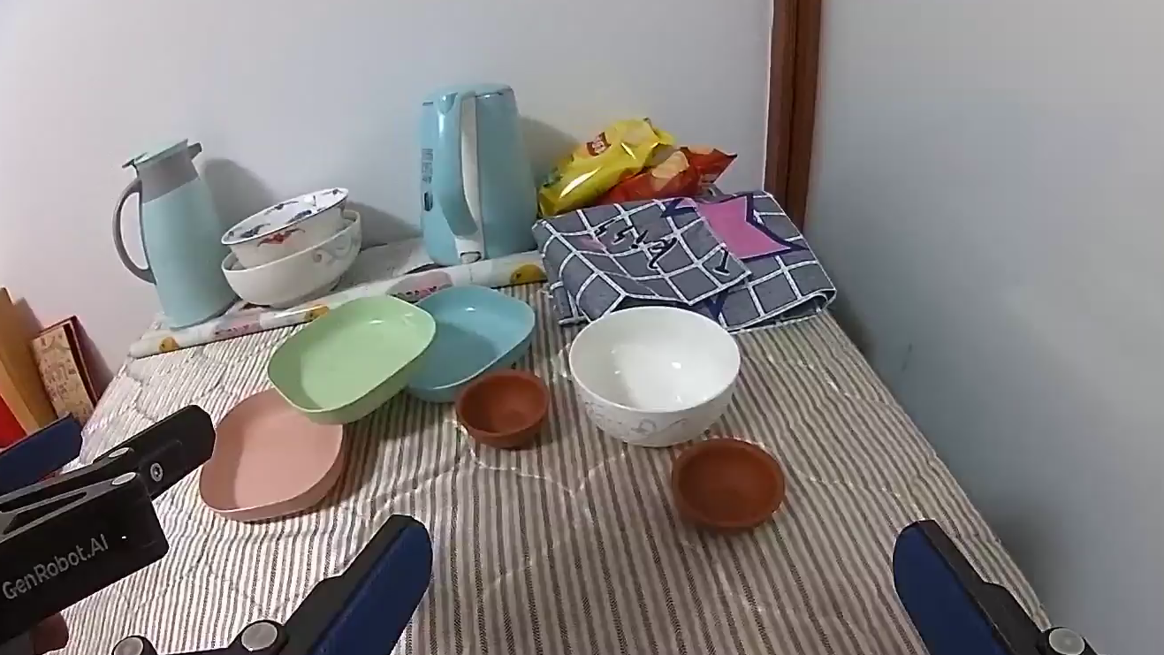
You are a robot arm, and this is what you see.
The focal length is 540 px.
grip width for the white bowl @ (654, 371) ... 11.8 cm
shallower of the green plate @ (350, 359) and the small brown bowl @ (728, 487) ... The small brown bowl
